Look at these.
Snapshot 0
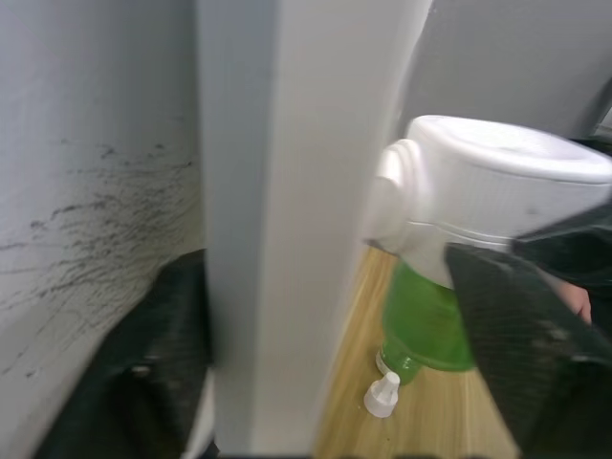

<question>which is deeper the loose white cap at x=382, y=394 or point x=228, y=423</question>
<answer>the loose white cap at x=382, y=394</answer>
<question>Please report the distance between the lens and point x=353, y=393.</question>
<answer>0.365 meters</answer>
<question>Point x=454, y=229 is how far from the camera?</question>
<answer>0.105 meters</answer>
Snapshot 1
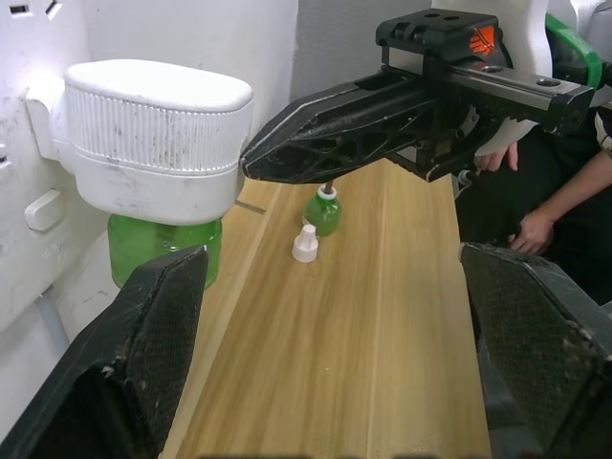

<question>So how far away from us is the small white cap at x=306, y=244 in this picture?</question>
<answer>0.409 meters</answer>
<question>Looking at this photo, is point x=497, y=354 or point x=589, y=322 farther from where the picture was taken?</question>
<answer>point x=497, y=354</answer>
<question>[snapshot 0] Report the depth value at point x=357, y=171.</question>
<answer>0.063 meters</answer>
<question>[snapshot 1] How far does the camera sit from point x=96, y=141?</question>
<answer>0.103 meters</answer>
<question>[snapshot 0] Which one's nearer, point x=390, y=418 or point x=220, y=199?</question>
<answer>point x=220, y=199</answer>
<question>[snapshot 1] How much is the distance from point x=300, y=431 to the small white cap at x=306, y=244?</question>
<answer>0.183 meters</answer>
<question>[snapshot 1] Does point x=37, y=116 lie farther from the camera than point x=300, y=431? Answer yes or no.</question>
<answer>no</answer>
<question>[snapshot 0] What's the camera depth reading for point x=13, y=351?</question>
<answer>0.076 meters</answer>
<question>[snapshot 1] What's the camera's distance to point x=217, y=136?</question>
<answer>0.107 meters</answer>
